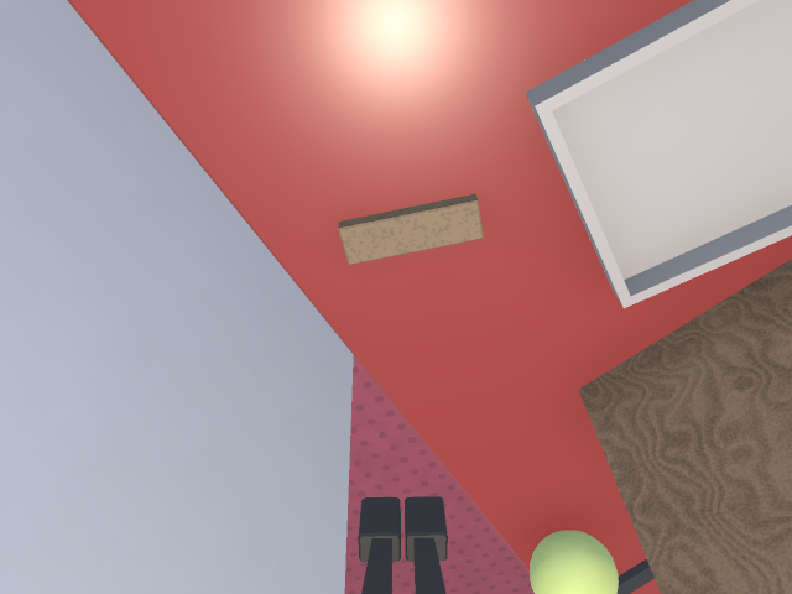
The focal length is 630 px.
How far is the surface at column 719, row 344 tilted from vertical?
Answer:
0 degrees
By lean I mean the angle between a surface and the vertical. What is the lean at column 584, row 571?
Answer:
27 degrees
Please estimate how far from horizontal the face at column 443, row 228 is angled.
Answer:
0 degrees
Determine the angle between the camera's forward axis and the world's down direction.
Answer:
34 degrees
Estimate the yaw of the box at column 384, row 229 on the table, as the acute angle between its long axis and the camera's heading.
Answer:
81 degrees
